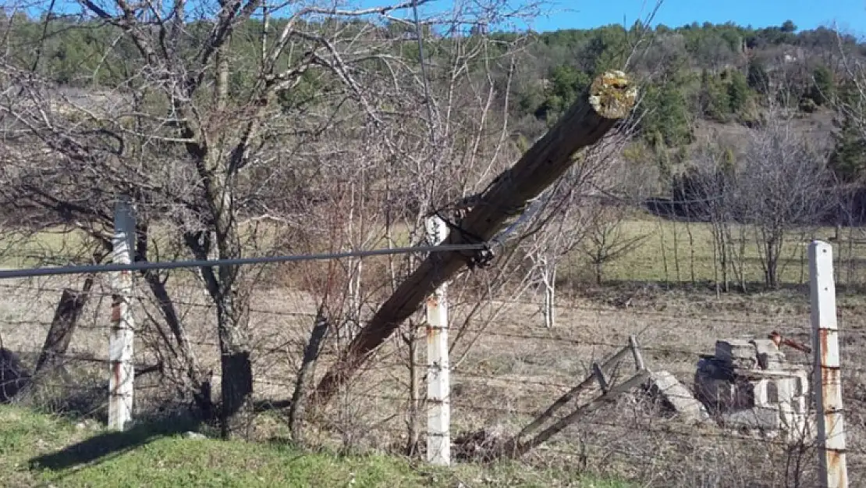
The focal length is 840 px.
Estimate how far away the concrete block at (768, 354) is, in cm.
764.5
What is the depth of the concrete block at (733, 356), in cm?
752.3
